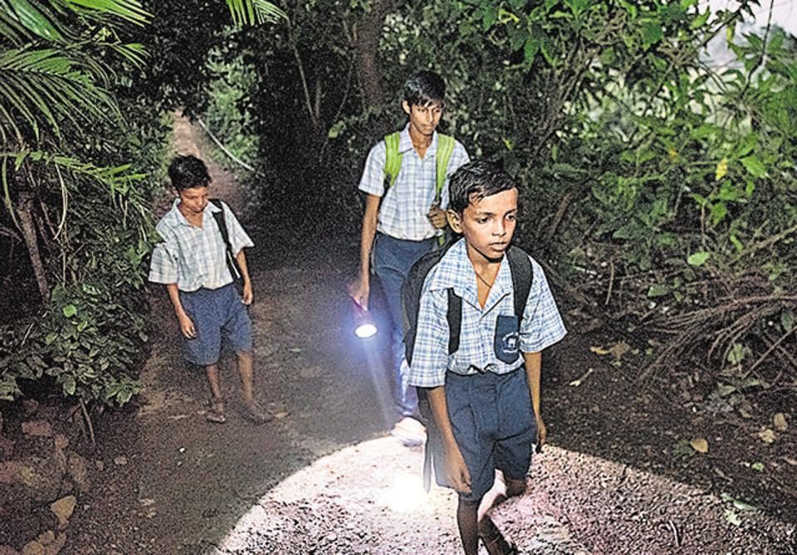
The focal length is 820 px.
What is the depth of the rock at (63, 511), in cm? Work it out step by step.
Endpoints: (50, 511), (75, 497)
True span ≈ 12.8 cm
Span in the image = √((75 − 50)² + (511 − 497)²) = 29 px
Distance = focal length × true span ÷ span in the image = 820 × 12.8 ÷ 29 = 361.9 cm
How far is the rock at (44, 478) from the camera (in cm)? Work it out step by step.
Endpoints: (17, 475), (65, 475)
True span ≈ 21.4 cm
Span in the image = 65 − 17 = 48 px
Distance = focal length × true span ÷ span in the image = 820 × 21.4 ÷ 48 = 365.6 cm
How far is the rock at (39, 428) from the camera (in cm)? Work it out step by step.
Endpoints: (21, 428), (52, 428)
True span ≈ 14.4 cm
Span in the image = 52 − 21 = 31 px
Distance = focal length × true span ÷ span in the image = 820 × 14.4 ÷ 31 = 380.9 cm
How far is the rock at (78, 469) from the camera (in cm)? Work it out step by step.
Endpoints: (74, 451), (79, 491)
True span ≈ 19.0 cm
Span in the image = √((79 − 74)² + (491 − 451)²) = 40 px
Distance = focal length × true span ÷ span in the image = 820 × 19.0 ÷ 40 = 389.5 cm
